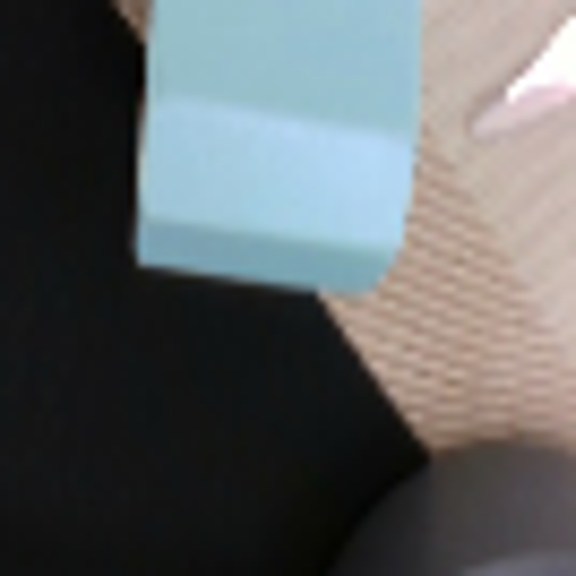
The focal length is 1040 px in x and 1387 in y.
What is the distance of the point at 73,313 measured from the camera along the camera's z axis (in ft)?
0.88

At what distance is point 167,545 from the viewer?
0.29 m

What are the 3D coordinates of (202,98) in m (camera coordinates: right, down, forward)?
(-0.015, -0.024, 0.180)

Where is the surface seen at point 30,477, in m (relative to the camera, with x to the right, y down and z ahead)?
(-0.069, 0.038, 0.282)

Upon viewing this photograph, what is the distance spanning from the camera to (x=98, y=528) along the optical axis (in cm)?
28.8

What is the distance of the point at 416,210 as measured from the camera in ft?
0.86

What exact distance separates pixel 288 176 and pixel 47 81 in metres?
0.09

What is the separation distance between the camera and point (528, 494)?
0.27 meters

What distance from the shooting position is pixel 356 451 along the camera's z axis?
285mm

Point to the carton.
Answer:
[279,55]

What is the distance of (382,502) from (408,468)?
0.01 m

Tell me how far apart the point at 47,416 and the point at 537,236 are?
13.2 centimetres

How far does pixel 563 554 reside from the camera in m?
0.25

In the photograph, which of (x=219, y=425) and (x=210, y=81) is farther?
(x=219, y=425)

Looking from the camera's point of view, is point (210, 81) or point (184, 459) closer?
point (210, 81)

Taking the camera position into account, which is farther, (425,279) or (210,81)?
(425,279)

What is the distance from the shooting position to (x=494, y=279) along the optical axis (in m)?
0.27

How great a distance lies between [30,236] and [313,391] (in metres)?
0.08
